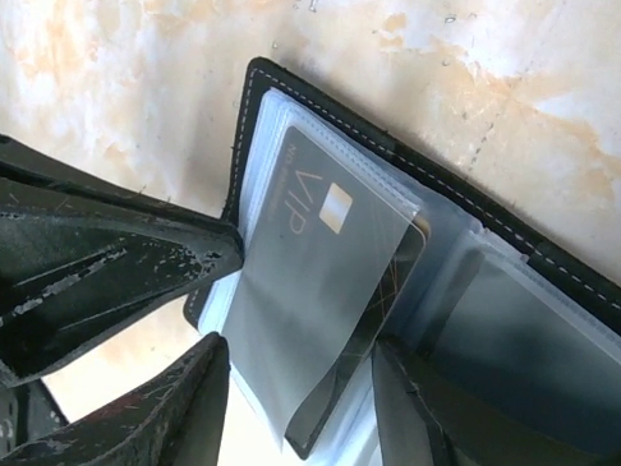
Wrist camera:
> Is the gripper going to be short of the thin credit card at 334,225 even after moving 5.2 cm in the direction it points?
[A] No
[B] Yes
A
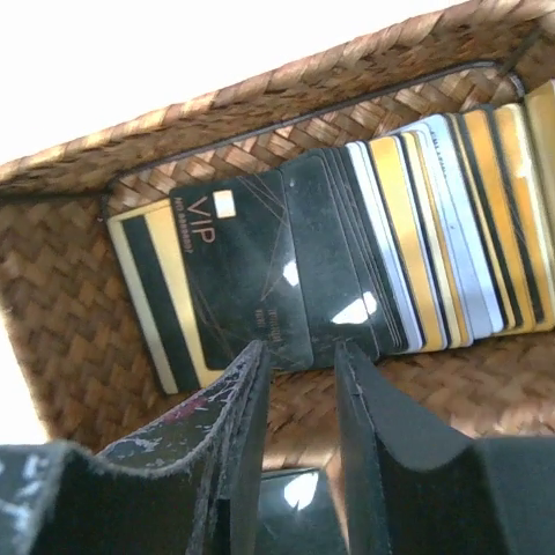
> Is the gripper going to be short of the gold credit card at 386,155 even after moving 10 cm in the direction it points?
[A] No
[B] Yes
A
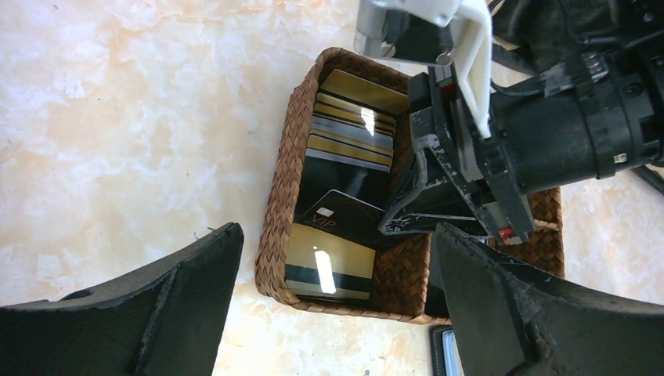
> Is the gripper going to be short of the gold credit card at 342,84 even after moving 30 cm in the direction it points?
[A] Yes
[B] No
B
